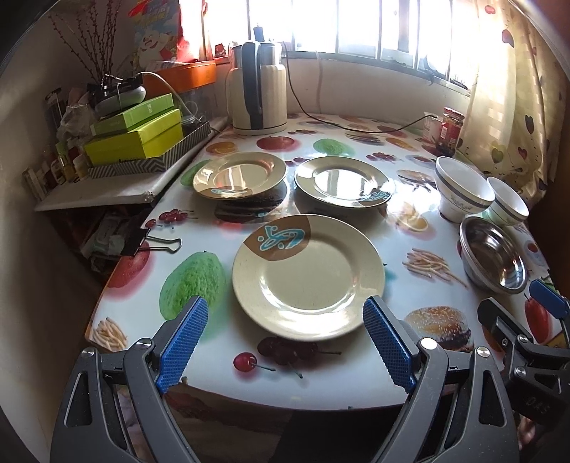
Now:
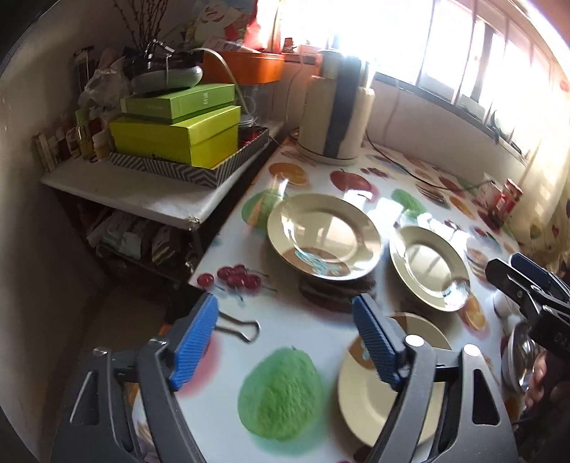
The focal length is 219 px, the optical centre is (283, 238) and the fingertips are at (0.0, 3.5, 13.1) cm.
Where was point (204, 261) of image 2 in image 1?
[151, 213]
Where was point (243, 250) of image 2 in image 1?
[178, 200]
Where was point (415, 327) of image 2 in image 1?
[318, 223]
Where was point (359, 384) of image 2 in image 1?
[255, 270]
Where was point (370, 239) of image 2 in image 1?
[277, 171]
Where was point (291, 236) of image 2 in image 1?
[211, 181]
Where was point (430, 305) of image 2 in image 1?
[338, 207]
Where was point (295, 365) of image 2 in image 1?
[204, 263]
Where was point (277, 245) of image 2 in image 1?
[198, 188]
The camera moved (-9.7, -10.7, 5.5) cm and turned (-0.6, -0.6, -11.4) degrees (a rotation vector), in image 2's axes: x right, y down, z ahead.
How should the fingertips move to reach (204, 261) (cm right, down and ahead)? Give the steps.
Same point in image 1: (151, 213)
Lens distortion: too large to triangulate
Estimated depth ~ 23.9 cm
Right of the camera ~ -9.1 cm
Down from the camera ~ 2.6 cm
Offset = (right, down, depth) - fingertips = (-9.1, 2.6, 23.9) - (0.0, 3.5, 13.1) = (-9.1, -0.9, 10.8) cm
Between the fingers? no
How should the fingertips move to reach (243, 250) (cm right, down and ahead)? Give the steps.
Same point in image 1: (178, 200)
Lens distortion: too large to triangulate
Estimated depth ~ 25.5 cm
Right of the camera = (x - centre x) * depth / focal length = (243 - 283) * 25.5 / 219 = -4.7 cm
Down from the camera = (y - centre y) * depth / focal length = (250 - 238) * 25.5 / 219 = 1.4 cm
Offset = (right, down, depth) - fingertips = (-4.7, 1.4, 25.5) - (0.0, 3.5, 13.1) = (-4.7, -2.1, 12.4) cm
Between the fingers? no
